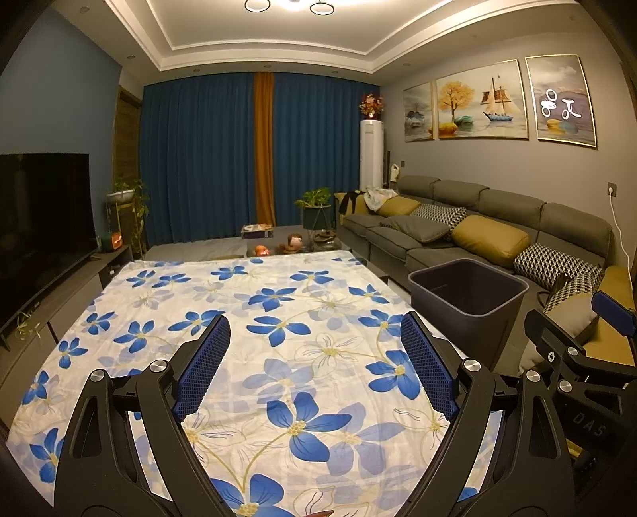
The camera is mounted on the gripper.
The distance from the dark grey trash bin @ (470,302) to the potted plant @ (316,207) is 3.7 feet.
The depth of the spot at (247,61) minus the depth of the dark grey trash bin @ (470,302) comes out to 5.7 feet.
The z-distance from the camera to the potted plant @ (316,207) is 4.9 feet.
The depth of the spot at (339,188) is 11.9 feet.
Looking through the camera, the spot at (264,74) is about 9.0 feet away.
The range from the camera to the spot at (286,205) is 11.4 feet.
